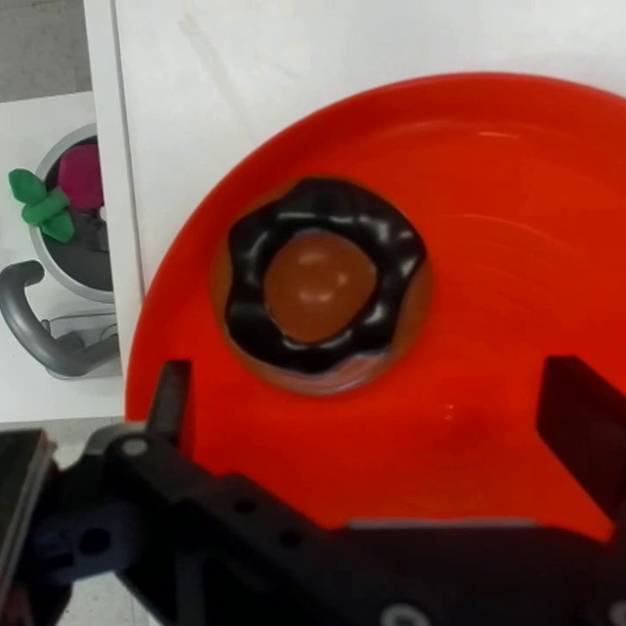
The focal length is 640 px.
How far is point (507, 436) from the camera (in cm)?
18.8
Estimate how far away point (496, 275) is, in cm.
18.3
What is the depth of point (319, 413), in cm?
19.3
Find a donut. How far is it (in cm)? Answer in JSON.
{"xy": [320, 286], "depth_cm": 16.7}
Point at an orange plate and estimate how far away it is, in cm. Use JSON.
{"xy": [585, 279], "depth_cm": 17.8}
